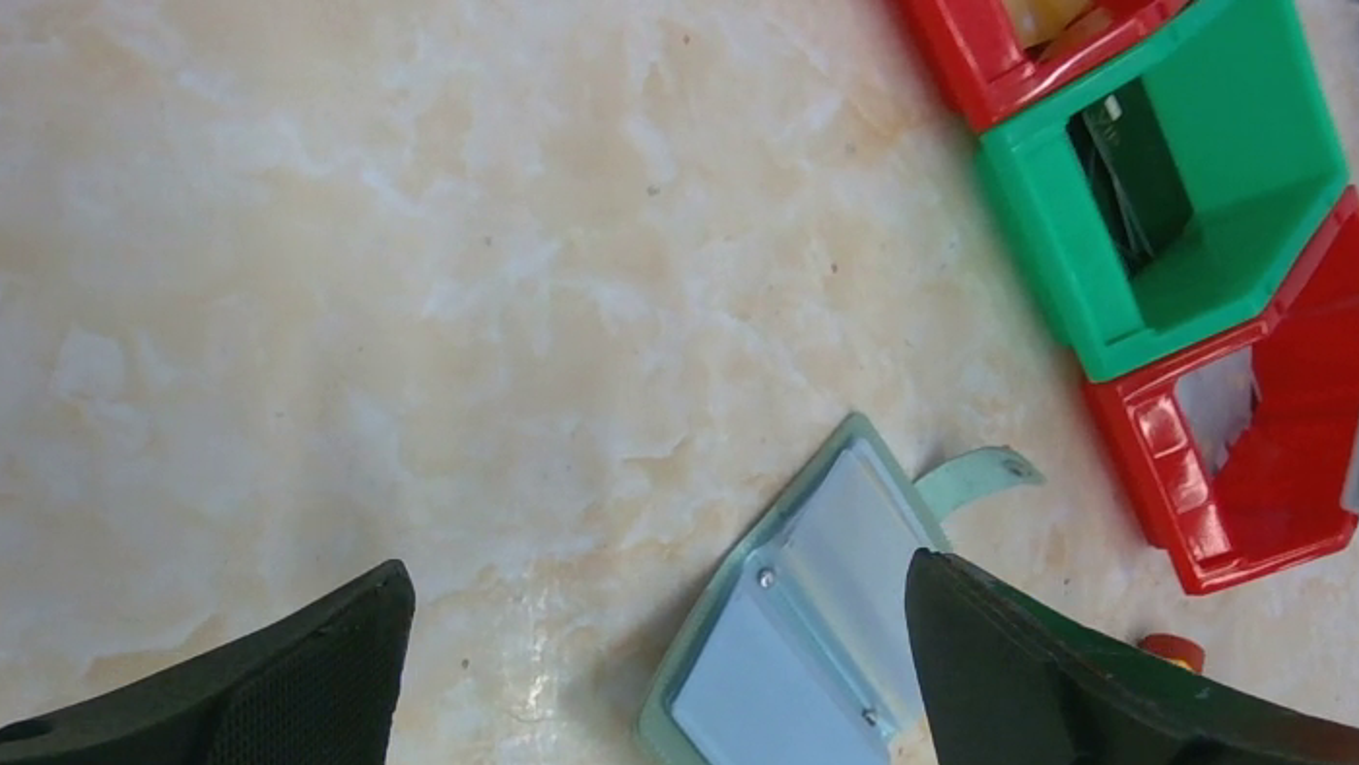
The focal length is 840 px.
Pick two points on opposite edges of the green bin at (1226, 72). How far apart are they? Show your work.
True size ~ 12.0 cm
Edge pixels: (1116, 58), (1250, 319)
Apparent size = sqrt((1250 - 1116)**2 + (319 - 58)**2) = 293 px
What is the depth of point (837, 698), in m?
0.292
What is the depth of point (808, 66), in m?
0.329
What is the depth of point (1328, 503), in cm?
39.4
